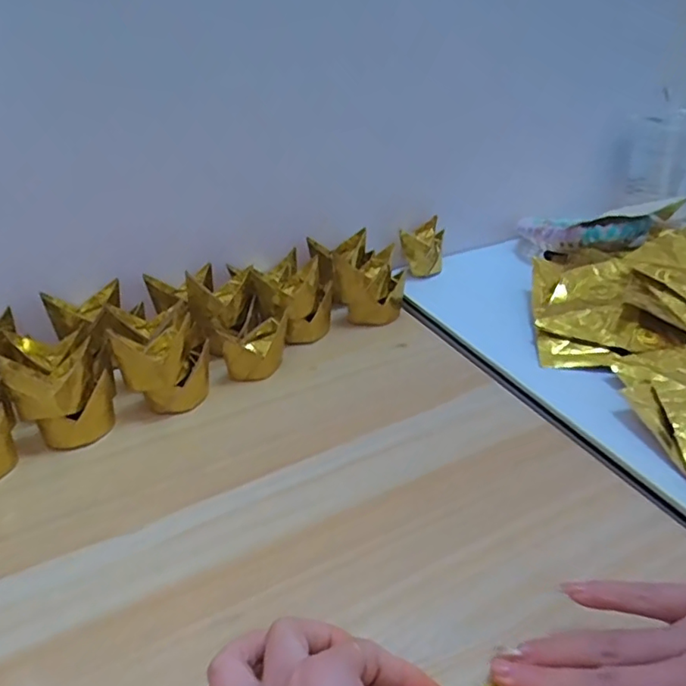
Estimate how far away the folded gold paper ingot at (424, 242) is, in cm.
58.7
